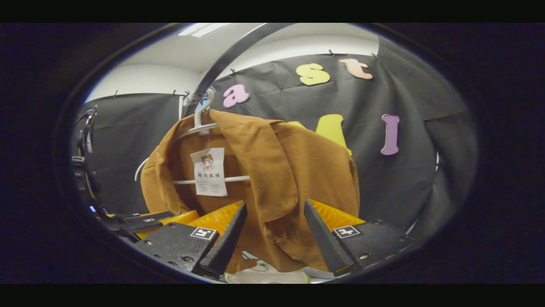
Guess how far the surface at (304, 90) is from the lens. 65.2 cm
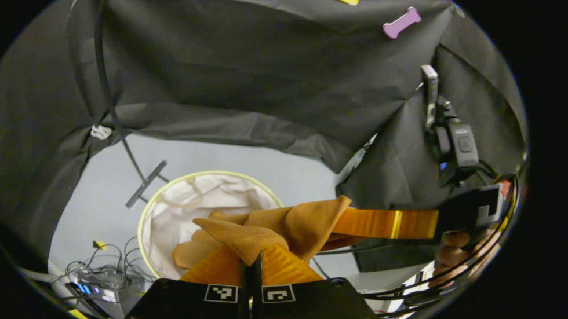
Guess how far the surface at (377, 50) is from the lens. 54.5 cm
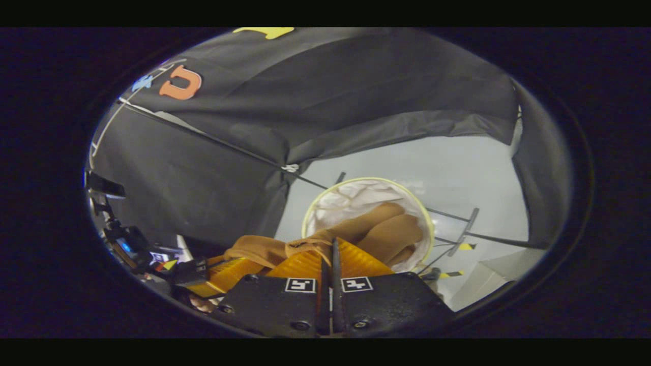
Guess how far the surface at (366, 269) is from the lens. 9.3 cm
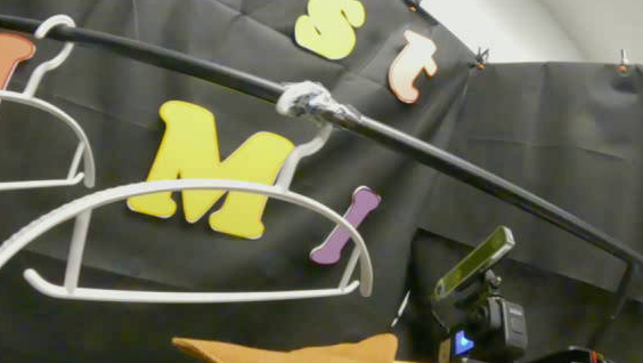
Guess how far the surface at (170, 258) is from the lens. 70.4 cm
